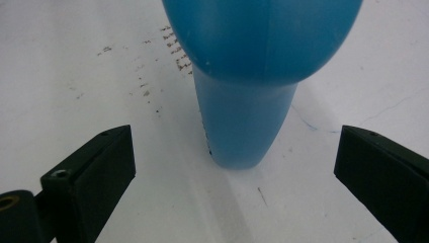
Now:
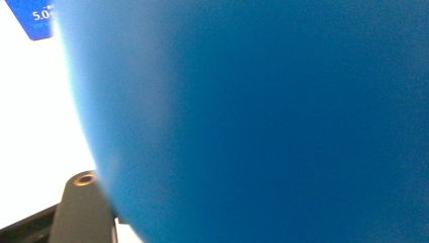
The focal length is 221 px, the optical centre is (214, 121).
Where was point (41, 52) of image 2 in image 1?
out of view
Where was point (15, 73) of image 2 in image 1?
out of view
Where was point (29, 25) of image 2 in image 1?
out of view
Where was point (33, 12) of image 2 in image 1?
out of view
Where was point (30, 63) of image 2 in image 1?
out of view
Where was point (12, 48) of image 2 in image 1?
out of view
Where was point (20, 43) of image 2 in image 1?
out of view
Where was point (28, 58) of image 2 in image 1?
out of view
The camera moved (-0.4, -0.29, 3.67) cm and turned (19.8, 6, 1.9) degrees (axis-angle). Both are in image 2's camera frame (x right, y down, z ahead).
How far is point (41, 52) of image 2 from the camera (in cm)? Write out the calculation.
Match in image 1: out of view, so can't triangulate
Depth by eye ~ 28.4 cm
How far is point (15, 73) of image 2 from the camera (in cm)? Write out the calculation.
Match in image 1: out of view, so can't triangulate
Depth by eye ~ 25.4 cm
